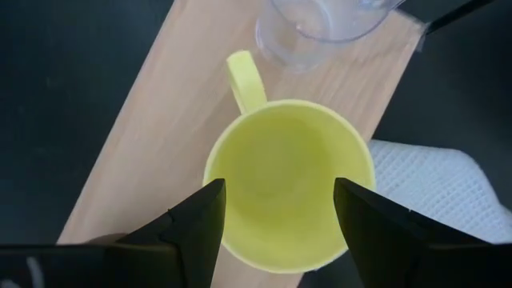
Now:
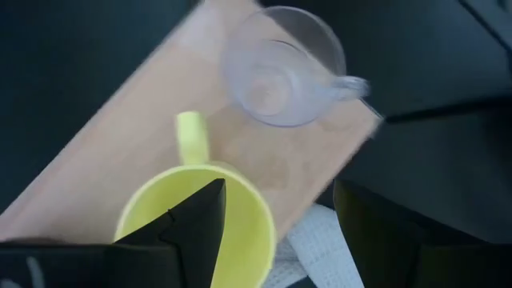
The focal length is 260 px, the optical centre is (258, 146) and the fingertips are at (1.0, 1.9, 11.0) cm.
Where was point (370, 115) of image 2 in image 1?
[412, 26]
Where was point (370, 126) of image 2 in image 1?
[415, 38]
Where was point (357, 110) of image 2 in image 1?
[397, 24]
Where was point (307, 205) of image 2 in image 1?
[368, 139]
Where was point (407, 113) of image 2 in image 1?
[454, 10]
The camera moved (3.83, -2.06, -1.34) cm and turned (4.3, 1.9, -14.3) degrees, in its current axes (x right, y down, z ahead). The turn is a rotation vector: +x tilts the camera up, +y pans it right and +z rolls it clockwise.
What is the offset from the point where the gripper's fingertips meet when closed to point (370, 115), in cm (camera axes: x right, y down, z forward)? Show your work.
Match in image 1: (412, 26)
Lens distortion: small
With the camera's turn undone = (412, 26) rotated by (-4.3, -1.9, 14.3) degrees = (418, 89)
Shift in x = 418 - 370 = 48 px
Pixels from centre = 418 - 258 = 160 px
Depth = (focal length × move right - pixels from centre × move ahead) / shift = (260 × 3.83 - 160 × (-1.34)) / 48 = (995.8 - (-214.4)) / 48 = 1210.2 / 48 = 25.2 cm
Right of the camera = (x - centre x) × depth / focal length = (370 - 258) × 25.2 / 260 = 10.9 cm
Down from the camera = (y - centre y) × depth / focal length = (115 - 146) × 25.2 / 260 = -3.0 cm
Offset = (right, down, depth) - fingertips = (10.9, -3.0, 25.2) - (1.0, 1.9, 11.0) = (9.9, -4.9, 14.2) cm
Between the fingers? no
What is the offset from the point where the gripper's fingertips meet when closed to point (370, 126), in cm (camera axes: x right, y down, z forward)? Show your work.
Match in image 1: (415, 38)
Lens distortion: small
With the camera's turn undone = (415, 38) rotated by (-4.3, -1.9, 14.3) degrees = (419, 101)
Shift in x = 419 - 370 = 49 px
Pixels from centre = 419 - 258 = 161 px
Depth = (focal length × move right - pixels from centre × move ahead) / shift = (260 × 3.83 - 161 × (-1.34)) / 49 = (995.8 - (-215.74)) / 49 = 1211.54 / 49 = 24.7 cm
Right of the camera ≈ 10.8 cm
Down from the camera ≈ -1.9 cm
Offset = (right, down, depth) - fingertips = (10.8, -1.9, 24.7) - (1.0, 1.9, 11.0) = (9.8, -3.8, 13.7) cm
Between the fingers? no
